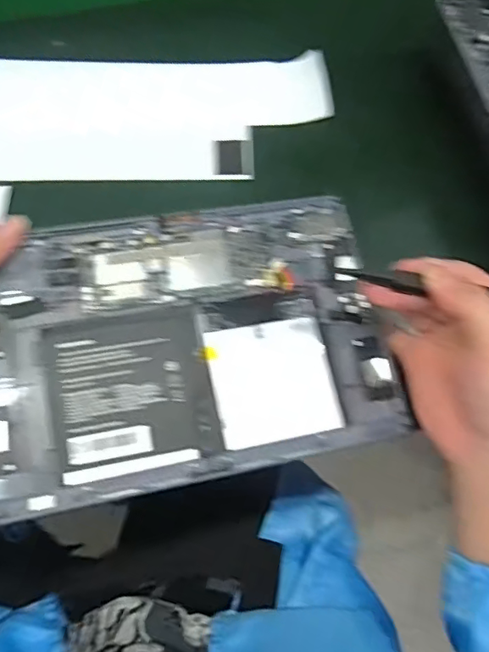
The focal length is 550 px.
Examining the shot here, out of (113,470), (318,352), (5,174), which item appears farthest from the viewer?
(5,174)

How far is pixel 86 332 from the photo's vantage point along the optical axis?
32.4cm

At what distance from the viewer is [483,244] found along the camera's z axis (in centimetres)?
40.6

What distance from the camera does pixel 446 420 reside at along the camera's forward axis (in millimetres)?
331

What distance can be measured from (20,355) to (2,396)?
26 millimetres

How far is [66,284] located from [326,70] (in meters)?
0.267

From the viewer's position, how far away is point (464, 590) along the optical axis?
13.05 inches

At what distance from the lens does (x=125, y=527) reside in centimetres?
58.0

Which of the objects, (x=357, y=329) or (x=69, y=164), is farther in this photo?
(x=69, y=164)

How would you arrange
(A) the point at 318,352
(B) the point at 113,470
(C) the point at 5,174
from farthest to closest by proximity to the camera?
(C) the point at 5,174
(A) the point at 318,352
(B) the point at 113,470

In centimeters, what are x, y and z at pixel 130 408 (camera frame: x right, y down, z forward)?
(-6.7, 4.8, 31.9)

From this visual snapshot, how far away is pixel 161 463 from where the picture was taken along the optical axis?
315 mm

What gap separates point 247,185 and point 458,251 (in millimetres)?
162

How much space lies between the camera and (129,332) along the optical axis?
0.331m

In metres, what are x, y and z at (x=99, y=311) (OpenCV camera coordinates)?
(-0.089, -0.009, 0.330)

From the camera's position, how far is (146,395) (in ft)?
1.059

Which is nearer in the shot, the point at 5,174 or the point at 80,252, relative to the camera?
the point at 80,252

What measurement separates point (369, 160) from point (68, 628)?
0.429 m

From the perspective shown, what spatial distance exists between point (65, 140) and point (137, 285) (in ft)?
0.501

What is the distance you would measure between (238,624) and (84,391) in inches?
7.15

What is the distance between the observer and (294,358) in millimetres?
352

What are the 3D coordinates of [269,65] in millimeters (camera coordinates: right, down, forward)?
(20, -208, 428)
